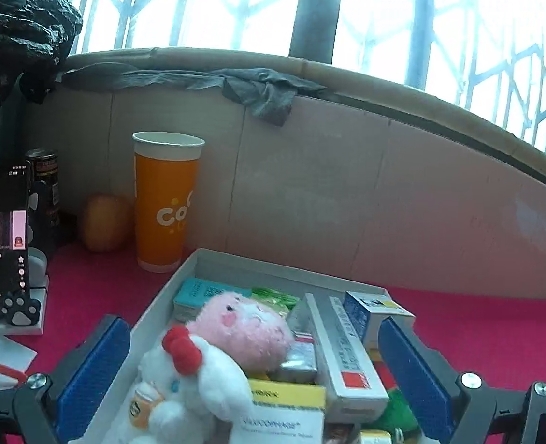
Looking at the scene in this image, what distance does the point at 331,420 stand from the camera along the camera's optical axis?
17.4 cm

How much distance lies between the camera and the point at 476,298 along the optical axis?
1.495 feet

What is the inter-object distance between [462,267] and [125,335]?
52.7 cm

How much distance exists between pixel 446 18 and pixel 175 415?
0.842 metres

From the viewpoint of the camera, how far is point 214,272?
0.362m

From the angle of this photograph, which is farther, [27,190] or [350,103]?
[350,103]

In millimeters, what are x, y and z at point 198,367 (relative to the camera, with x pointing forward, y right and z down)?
(150, -41, 82)

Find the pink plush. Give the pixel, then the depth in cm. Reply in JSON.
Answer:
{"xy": [243, 331], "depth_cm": 18.7}

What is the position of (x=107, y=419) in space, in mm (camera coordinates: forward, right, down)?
(155, -117, 142)

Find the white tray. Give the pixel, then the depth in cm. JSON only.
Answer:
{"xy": [175, 282], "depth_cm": 29.7}

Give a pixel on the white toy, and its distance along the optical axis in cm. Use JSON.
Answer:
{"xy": [185, 391], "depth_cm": 14.6}

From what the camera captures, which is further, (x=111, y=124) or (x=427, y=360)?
(x=111, y=124)

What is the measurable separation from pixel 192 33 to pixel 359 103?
0.391 metres

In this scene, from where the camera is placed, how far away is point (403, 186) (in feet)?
1.320

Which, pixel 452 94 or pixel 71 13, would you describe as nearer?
pixel 71 13

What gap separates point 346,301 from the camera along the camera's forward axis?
1.022 ft

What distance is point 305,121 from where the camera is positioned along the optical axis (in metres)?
0.373

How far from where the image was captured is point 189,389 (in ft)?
0.478

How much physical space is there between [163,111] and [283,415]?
0.374 metres

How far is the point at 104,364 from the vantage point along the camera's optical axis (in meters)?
0.077
